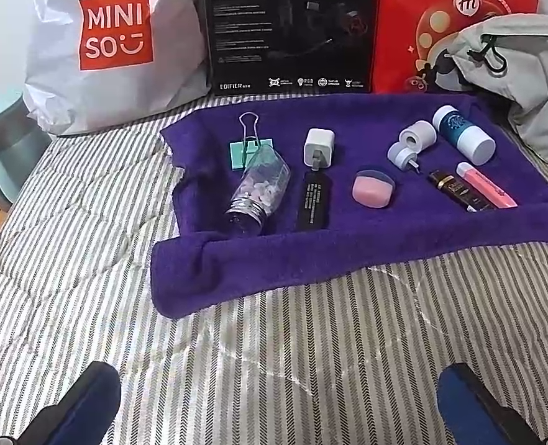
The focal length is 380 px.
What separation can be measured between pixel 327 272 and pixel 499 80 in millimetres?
311

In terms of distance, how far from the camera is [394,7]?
1.293ft

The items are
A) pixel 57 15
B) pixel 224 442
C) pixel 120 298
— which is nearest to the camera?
pixel 224 442

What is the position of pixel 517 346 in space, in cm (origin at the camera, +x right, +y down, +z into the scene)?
(17.7, 8.6, 22.5)

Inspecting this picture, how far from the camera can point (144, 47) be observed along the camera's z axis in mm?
375

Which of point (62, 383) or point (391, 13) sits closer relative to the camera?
point (62, 383)

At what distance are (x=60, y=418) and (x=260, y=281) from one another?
0.662ft

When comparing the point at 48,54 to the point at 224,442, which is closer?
the point at 224,442

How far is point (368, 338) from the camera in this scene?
24.1cm

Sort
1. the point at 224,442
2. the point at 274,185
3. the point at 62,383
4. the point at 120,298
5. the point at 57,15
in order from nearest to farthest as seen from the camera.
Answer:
the point at 224,442 < the point at 62,383 < the point at 120,298 < the point at 274,185 < the point at 57,15

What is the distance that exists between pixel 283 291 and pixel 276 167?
11.2 cm

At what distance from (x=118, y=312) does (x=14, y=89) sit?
1.447ft

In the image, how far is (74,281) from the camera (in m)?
0.287

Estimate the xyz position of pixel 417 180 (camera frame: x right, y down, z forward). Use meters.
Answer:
(0.139, -0.043, 0.352)

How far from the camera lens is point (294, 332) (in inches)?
9.76

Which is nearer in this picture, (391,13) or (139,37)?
(139,37)

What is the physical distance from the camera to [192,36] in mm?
425

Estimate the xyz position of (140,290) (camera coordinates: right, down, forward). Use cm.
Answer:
(-10.3, 5.1, 27.8)

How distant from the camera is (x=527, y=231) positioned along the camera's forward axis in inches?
11.18

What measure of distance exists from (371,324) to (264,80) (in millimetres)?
357

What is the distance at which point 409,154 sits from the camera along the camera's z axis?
0.347 meters

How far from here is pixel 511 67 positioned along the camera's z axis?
349 millimetres

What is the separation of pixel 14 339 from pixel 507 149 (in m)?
0.506
